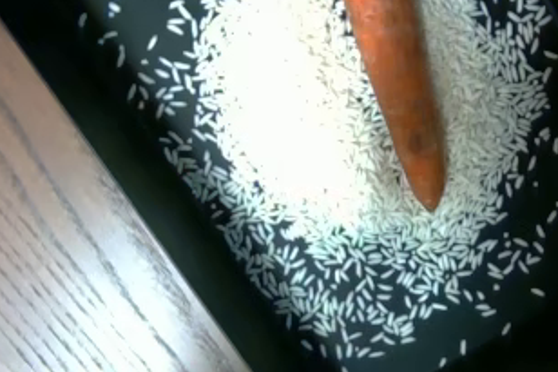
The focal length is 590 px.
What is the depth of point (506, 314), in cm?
25.9
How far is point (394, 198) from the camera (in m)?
0.247
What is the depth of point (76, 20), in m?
0.228
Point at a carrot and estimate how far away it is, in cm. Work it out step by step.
Location: (413, 115)
Opposite edges: (362, 56), (423, 44)
Apparent span = √((423 - 362)² + (56 - 44)²) = 62 px
Real span ≈ 2.3 cm
Distance from the camera = focal length × real span / apparent span = 590 × 2.3 / 62 = 21.9 cm
